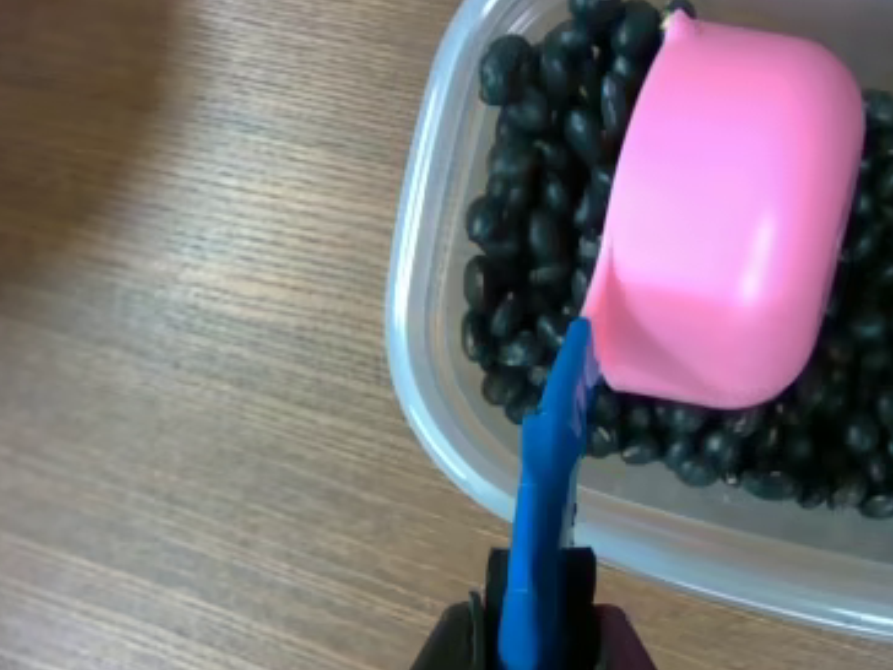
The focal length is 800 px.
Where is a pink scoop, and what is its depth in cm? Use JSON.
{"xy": [734, 180], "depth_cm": 13.4}
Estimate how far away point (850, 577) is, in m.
0.141
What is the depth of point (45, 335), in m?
0.238
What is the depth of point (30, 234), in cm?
23.8
